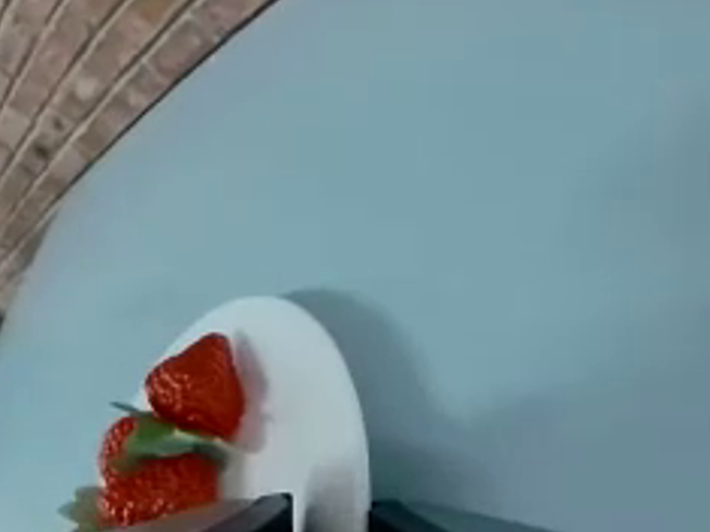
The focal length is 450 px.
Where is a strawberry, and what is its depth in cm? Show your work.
Pixel: (194, 394)
Opposite edges: (181, 355), (221, 436)
Size in the image = √((221 - 181)² + (436 - 355)²) = 90 px
Real size ≈ 2.9 cm
Depth = focal length × real size / size in the image = 450 × 2.9 / 90 = 14.5 cm
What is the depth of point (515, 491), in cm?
9.6
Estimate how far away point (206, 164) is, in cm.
33.1
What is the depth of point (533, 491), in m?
0.094
